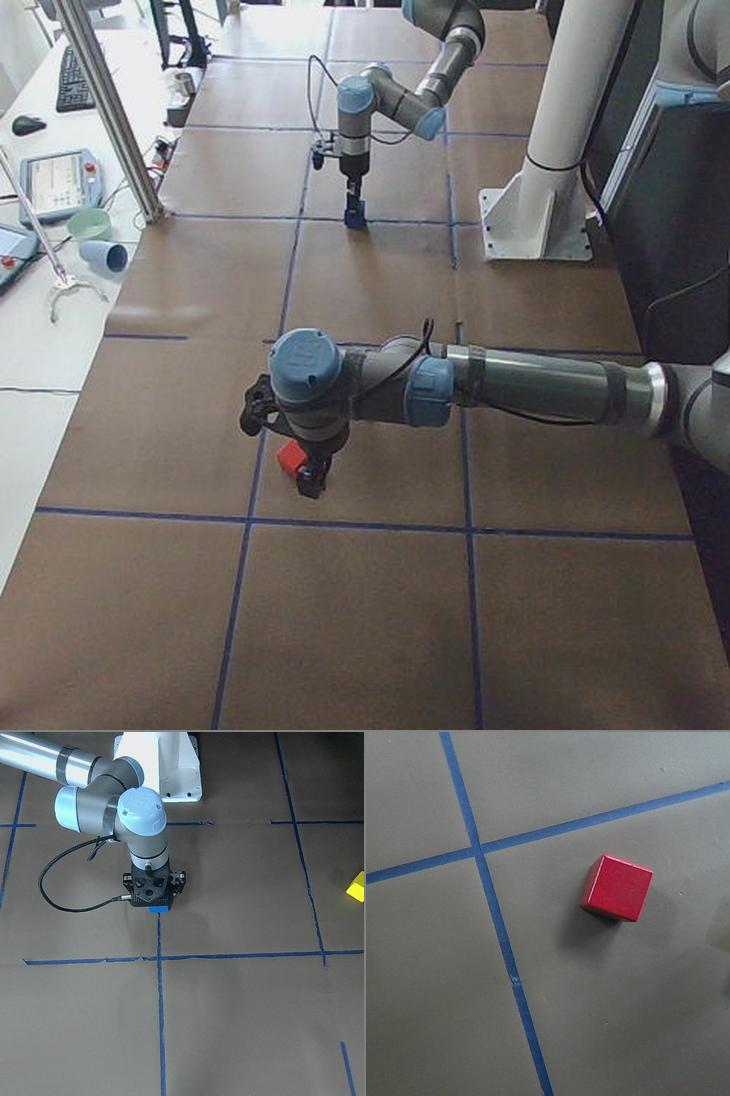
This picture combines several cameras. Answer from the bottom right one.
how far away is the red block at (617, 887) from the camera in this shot 30.9 centimeters.
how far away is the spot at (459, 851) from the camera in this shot 34.8 centimeters.
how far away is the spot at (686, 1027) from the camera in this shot 36.1 centimeters.
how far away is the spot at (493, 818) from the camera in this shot 35.0 centimeters.
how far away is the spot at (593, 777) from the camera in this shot 35.8 centimeters.
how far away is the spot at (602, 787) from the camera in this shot 35.8 centimeters.
